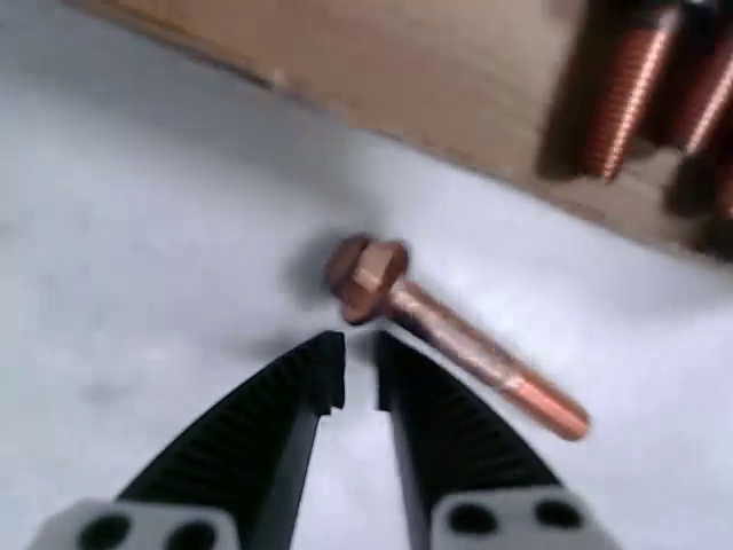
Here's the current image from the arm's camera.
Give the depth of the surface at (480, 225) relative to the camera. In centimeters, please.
About 10.7 cm
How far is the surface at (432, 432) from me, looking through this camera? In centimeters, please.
About 9.6 cm
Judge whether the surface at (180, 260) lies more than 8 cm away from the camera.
Yes
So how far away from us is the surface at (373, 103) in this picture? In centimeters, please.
About 10.1 cm
